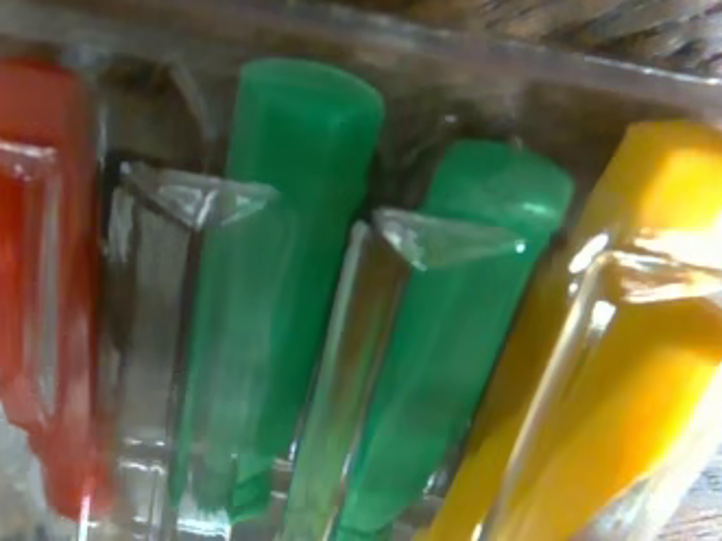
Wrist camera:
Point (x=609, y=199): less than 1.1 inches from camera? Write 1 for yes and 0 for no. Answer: 0
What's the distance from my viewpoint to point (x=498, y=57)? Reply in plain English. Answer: Approximately 2.5 inches.
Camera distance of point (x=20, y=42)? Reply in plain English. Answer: I'd estimate 2.5 inches.
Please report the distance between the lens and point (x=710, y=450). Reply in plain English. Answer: Maybe 3.6 inches.
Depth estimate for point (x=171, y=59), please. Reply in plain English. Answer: About 2.5 inches from the camera.
